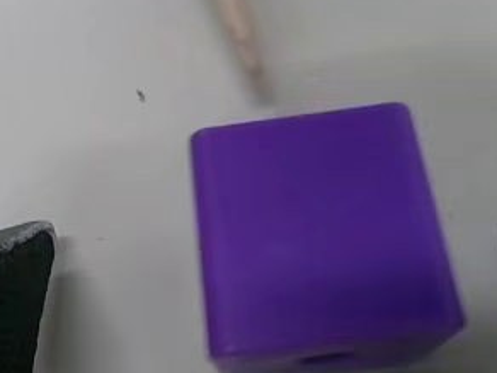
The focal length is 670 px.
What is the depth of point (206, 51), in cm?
12.1
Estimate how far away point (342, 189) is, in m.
0.085
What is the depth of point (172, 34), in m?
0.123
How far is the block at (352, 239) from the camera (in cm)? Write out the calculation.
Physical span ≈ 3.0 cm
Edges: (201, 260), (442, 228)
Apparent span = √((442 − 201)² + (260 − 228)²) = 243 px
Depth = focal length × physical span / apparent span = 670 × 3.0 / 243 = 8.3 cm
